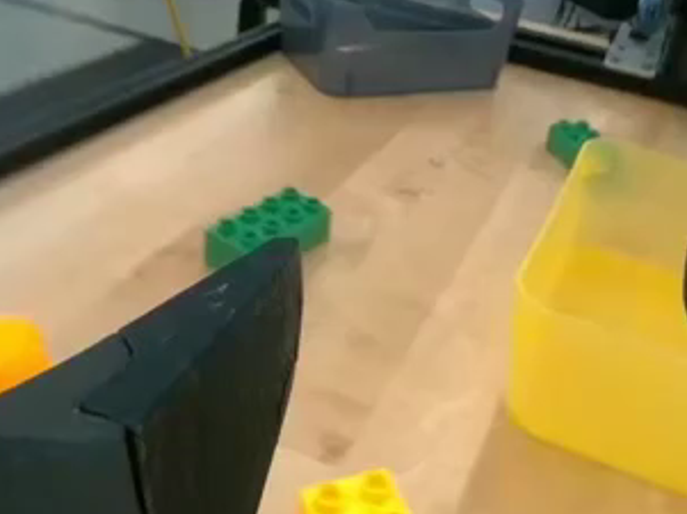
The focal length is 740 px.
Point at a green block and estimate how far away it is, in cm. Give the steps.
Pixel: (288, 218)
Edge pixels: (206, 236), (329, 213)
Size in the image = sqrt((329 - 206)^2 + (236 - 213)^2) = 125 px
Real size ≈ 6.6 cm
Distance from the camera = focal length * real size / size in the image = 740 * 6.6 / 125 = 39.1 cm
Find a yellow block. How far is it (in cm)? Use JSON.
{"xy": [354, 510], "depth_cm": 23.3}
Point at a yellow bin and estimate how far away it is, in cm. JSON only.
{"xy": [608, 382], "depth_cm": 27.0}
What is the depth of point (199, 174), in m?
0.452
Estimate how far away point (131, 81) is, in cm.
52.0
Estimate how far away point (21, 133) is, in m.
0.427
